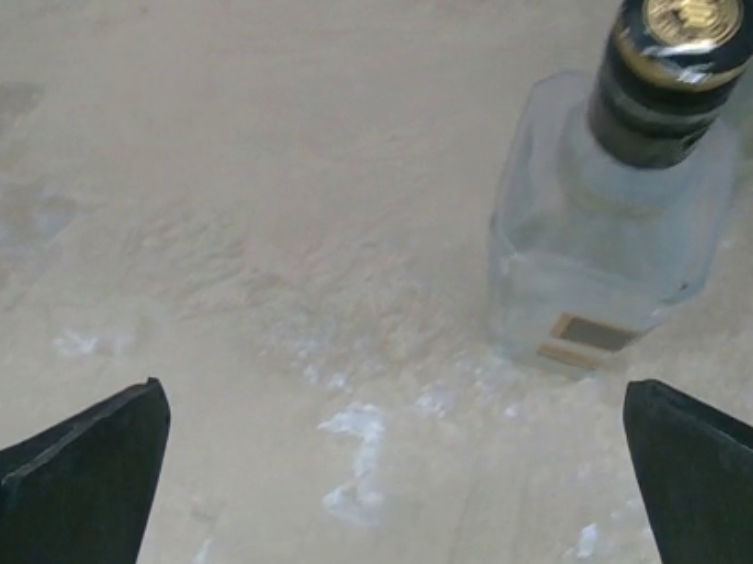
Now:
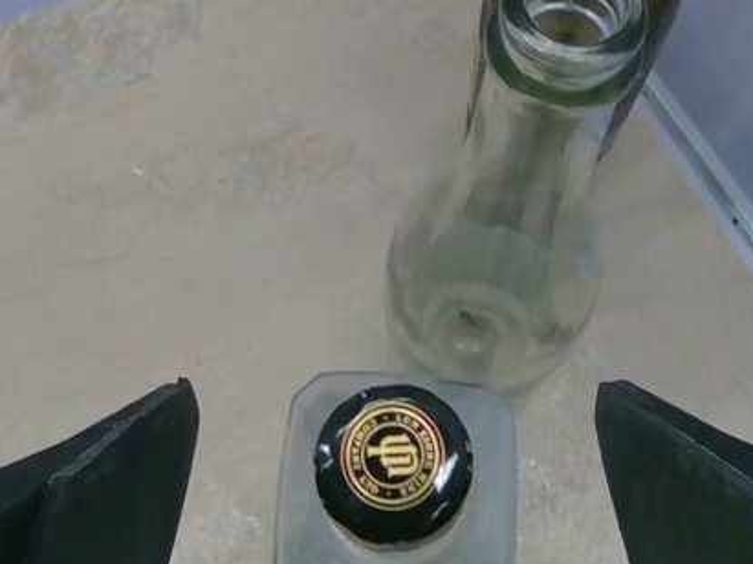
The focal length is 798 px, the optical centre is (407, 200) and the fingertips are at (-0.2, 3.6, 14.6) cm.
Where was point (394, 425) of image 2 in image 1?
out of view
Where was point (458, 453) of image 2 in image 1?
[749, 23]
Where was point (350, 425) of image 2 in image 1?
out of view
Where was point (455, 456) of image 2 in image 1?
[745, 25]
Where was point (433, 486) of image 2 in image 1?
[725, 39]
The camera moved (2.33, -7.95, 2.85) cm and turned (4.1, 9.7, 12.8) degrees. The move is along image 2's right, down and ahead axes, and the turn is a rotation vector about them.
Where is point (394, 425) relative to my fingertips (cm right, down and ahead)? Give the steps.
Same point in image 1: out of view, so can't triangulate
Estimated depth: about 14.1 cm
Right of the camera = (x - centre x) * depth / focal length = (394 - 407) * 14.1 / 798 = -0.2 cm
Down from the camera = (y - centre y) * depth / focal length = (425 - 200) * 14.1 / 798 = 4.0 cm
From the fingertips = (right, down, depth) - fingertips = (-0.2, 4.0, 14.1) - (-0.2, 3.6, 14.6) = (0.0, 0.4, -0.5) cm
Between the fingers? yes
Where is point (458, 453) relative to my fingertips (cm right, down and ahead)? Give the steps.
Same point in image 1: (749, 23)
Lens distortion: small
Without the rotation = (749, 23) rotated by (-4.1, -9.7, -12.8) degrees = (558, 37)
Parallax in y = 37 - 453 = -416 px
Pixels from centre = 37 - 200 = -163 px
Depth = (focal length * move down - pixels from centre * move ahead) / parallax = (798 * (-7.95) - (-163) * 2.85) / (-416) = (-6344.1 - (-464.55)) / (-416) = -5879.55 / (-416) = 14.1 cm
Right of the camera = (x - centre x) * depth / focal length = (458 - 407) * 14.1 / 798 = 0.9 cm
Down from the camera = (y - centre y) * depth / focal length = (453 - 200) * 14.1 / 798 = 4.5 cm
From the fingertips = (right, down, depth) - fingertips = (0.9, 4.5, 14.1) - (-0.2, 3.6, 14.6) = (1.1, 0.9, -0.5) cm
Between the fingers? yes
